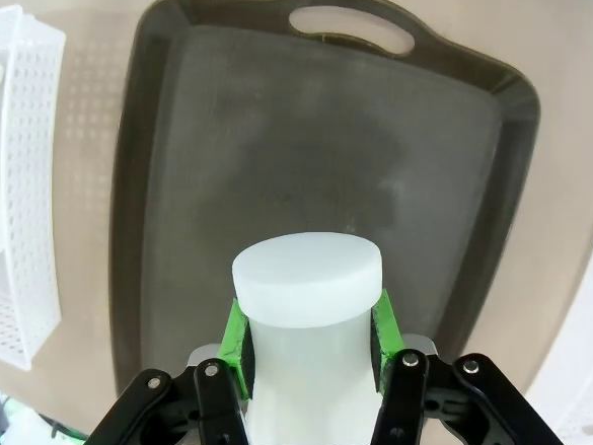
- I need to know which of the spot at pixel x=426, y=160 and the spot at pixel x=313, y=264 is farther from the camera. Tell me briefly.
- The spot at pixel x=426, y=160 is farther.
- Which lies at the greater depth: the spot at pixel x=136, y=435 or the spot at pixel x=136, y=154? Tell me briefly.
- I'd go with the spot at pixel x=136, y=154.
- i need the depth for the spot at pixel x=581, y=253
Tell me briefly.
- Roughly 267 mm.
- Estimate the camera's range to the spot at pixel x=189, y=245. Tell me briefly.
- Estimated at 275 mm.
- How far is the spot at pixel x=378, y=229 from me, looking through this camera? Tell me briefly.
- Roughly 267 mm.
